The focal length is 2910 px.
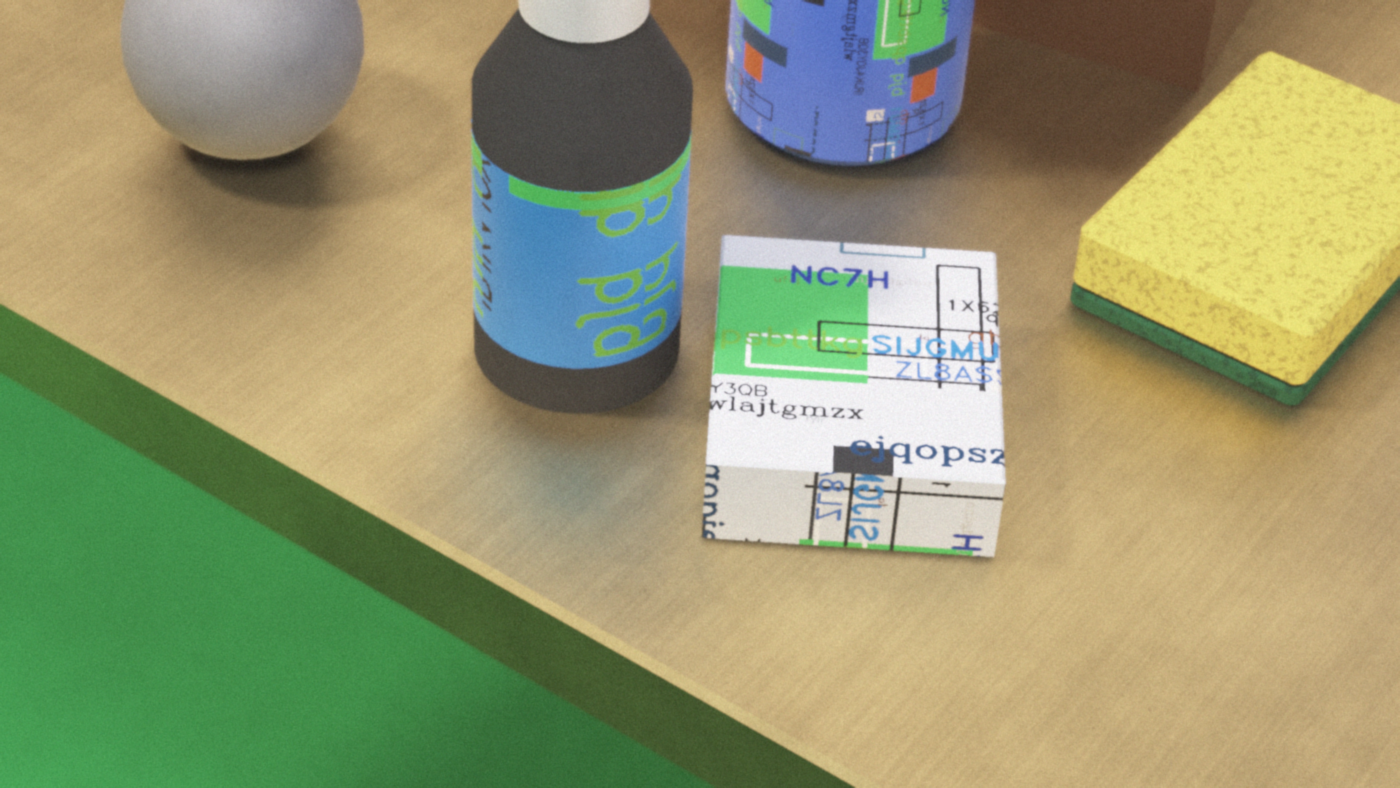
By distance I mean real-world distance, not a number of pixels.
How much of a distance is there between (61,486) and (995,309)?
1028 millimetres

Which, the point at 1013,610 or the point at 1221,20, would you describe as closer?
the point at 1013,610

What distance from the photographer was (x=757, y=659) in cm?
65.9

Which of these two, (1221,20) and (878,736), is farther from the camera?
(1221,20)

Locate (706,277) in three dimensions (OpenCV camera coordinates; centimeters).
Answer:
(0.2, -3.0, 75.9)

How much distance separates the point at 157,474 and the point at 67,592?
101 millimetres

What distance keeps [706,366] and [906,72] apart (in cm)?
10.3

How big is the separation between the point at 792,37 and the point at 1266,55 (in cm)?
13.5

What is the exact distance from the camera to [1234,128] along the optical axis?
774mm

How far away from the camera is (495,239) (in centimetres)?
69.2

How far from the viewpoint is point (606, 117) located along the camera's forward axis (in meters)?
0.663

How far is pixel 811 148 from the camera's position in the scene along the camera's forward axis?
788mm

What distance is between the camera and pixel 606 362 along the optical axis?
27.86 inches

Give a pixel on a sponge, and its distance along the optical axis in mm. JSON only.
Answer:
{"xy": [1256, 231], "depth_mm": 742}

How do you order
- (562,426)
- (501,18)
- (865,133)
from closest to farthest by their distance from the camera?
(562,426) < (865,133) < (501,18)

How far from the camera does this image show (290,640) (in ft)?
5.134

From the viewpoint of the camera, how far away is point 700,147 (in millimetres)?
800

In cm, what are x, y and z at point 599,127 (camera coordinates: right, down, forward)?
(-2.3, -6.1, 66.3)
